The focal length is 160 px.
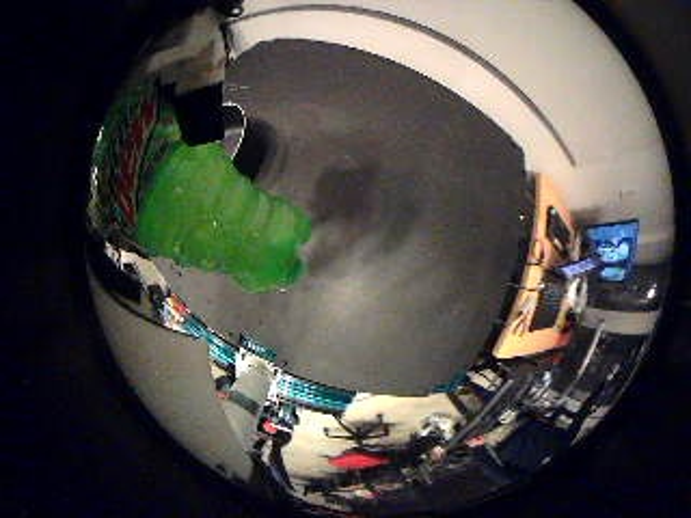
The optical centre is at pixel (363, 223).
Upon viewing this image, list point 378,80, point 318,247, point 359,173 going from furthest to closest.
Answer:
point 378,80
point 359,173
point 318,247

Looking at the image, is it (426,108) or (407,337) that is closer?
(407,337)

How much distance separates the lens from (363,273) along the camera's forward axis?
0.305m

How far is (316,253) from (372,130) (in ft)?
0.981

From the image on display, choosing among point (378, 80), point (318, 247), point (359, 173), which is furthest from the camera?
point (378, 80)

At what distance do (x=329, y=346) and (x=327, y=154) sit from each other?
1.320 ft

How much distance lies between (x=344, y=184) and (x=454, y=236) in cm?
27.0

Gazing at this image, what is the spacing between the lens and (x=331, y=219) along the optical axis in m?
0.310

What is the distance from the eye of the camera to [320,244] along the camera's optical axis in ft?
0.982

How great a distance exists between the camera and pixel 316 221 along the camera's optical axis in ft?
1.000

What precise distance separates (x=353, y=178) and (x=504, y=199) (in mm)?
432

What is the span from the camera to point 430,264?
0.331 meters

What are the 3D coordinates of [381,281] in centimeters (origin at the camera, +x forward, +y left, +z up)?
(30.8, -1.6, -12.6)

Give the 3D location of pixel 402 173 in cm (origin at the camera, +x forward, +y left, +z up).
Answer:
(35.0, -6.6, 9.8)

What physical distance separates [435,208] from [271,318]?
1.382ft

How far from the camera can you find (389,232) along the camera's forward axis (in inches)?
12.83

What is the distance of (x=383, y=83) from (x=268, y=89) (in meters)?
0.331

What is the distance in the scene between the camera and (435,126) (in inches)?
15.29

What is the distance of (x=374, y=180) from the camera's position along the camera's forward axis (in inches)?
13.24

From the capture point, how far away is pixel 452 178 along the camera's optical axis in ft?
1.217

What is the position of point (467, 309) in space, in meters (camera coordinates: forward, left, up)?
(0.331, -0.233, -0.226)

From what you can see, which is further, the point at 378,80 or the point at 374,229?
the point at 378,80

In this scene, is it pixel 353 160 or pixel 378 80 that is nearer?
pixel 353 160
